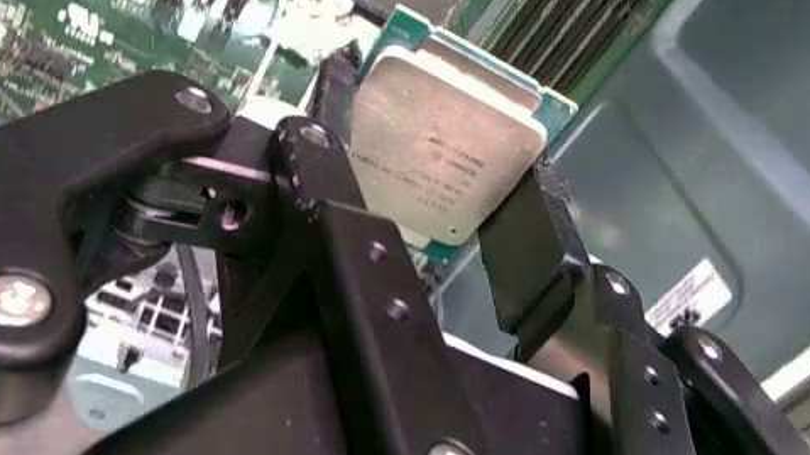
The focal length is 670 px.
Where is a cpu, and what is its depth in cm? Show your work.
Pixel: (452, 176)
Edge pixels: (356, 90), (516, 182)
Span in the image = sqrt((516 - 356)^2 + (182 - 90)^2) = 185 px
Physical span: about 4.2 cm
Distance = focal length * physical span / span in the image = 670 * 4.2 / 185 = 15.2 cm
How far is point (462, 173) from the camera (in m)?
0.15
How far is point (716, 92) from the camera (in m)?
0.21
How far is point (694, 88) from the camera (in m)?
0.22
